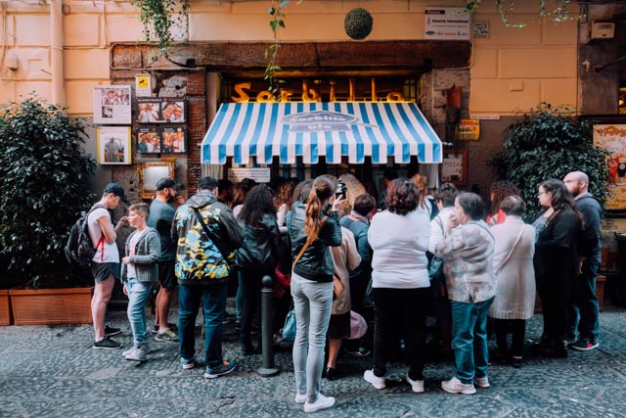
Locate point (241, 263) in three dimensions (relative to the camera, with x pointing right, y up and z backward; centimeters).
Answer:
(-77, -59, -491)

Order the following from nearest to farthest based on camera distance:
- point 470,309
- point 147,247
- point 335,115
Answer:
point 470,309
point 147,247
point 335,115

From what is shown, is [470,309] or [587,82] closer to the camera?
[470,309]

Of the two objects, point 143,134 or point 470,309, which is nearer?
point 470,309

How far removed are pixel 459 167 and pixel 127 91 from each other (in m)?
5.24

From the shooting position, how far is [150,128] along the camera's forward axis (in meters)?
7.04

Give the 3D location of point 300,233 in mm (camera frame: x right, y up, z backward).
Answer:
(-103, -207, -3871)

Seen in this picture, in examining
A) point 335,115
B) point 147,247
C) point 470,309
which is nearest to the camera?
point 470,309

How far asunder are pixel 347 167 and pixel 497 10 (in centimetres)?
335

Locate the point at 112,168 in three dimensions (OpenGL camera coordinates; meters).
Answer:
(-3.09, 0.62, -7.07)

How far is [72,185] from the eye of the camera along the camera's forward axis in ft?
20.6

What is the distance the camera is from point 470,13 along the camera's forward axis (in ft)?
23.2

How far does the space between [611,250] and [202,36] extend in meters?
7.10

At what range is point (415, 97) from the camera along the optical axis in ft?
25.4

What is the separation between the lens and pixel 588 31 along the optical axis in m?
7.12

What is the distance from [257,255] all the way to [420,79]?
14.6 ft

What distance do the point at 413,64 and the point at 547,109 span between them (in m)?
2.12

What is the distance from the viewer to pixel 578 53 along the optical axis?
7.15 m

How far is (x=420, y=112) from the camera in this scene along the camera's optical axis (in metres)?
7.09

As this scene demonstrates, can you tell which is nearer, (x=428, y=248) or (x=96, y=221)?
(x=428, y=248)

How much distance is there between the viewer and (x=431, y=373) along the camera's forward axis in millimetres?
4484

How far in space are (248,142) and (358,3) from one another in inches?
115

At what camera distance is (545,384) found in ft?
13.9
